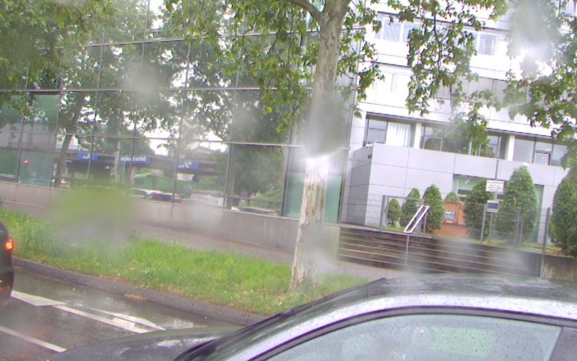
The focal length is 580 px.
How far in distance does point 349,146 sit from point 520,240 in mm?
6212

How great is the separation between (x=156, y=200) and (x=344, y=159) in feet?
28.2

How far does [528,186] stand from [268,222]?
9097 millimetres

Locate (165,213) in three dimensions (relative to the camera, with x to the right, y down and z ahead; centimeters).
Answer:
(-497, 128, 2335)

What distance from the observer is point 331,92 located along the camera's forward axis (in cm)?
990

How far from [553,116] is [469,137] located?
3.47 m

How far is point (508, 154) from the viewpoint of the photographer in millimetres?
45650

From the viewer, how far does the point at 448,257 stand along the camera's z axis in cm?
1824

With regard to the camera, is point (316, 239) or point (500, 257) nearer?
point (316, 239)

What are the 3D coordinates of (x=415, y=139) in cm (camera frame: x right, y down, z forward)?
(974, -295, 4493)

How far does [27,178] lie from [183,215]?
9.97 metres

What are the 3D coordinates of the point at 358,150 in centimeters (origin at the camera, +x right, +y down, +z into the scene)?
(525, -211, 4376)

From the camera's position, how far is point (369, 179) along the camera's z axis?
3806 cm

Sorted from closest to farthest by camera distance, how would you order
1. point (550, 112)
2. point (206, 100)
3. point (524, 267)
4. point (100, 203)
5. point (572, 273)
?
point (550, 112) → point (572, 273) → point (524, 267) → point (100, 203) → point (206, 100)

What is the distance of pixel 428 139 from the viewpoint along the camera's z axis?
165ft

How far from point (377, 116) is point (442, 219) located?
17.0 metres

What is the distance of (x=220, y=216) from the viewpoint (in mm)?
21919

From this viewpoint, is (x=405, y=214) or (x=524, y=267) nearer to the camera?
(x=524, y=267)

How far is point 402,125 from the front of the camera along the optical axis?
151 feet

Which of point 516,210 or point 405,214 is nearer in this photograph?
point 516,210

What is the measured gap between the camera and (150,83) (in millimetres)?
30261

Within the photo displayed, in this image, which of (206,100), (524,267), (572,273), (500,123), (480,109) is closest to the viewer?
(480,109)

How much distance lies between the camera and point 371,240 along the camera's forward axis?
20.0m
